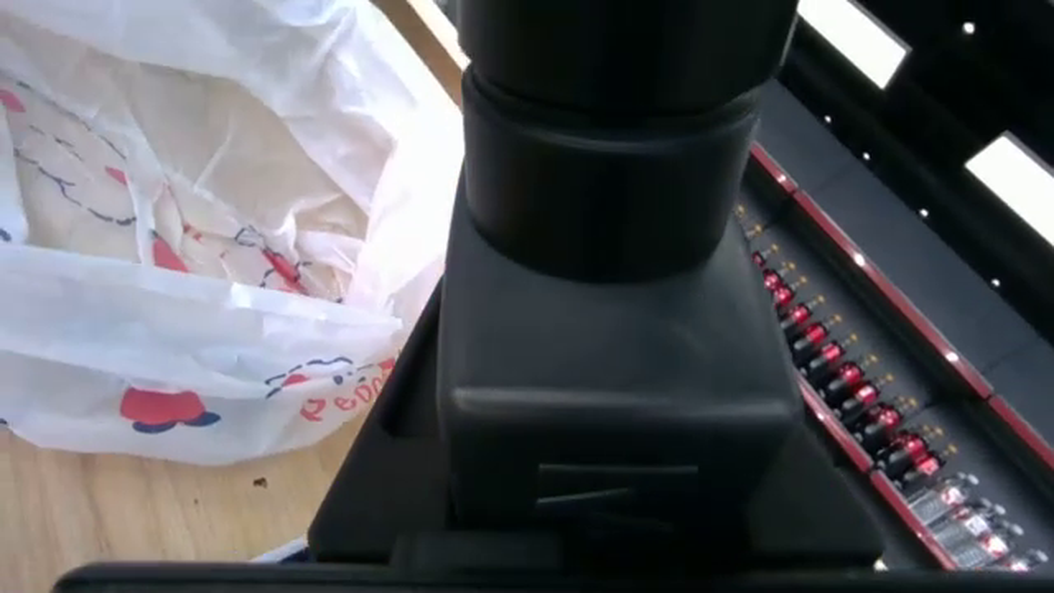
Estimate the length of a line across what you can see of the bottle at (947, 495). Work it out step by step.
True size ≈ 21.4 cm
Edges: (915, 514), (977, 479)
Size in pixels = √((977 - 915)² + (514 - 479)²) = 71 px
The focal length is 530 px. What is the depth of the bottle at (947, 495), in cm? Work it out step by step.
Distance from the camera = focal length × true size / size in pixels = 530 × 21.4 / 71 = 159.7 cm
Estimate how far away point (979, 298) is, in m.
1.818
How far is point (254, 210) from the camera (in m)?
0.344
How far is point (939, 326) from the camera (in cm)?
178.4
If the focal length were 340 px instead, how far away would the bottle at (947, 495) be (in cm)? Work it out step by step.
Distance from the camera = focal length × true size / size in pixels = 340 × 21.4 / 71 = 102.5 cm
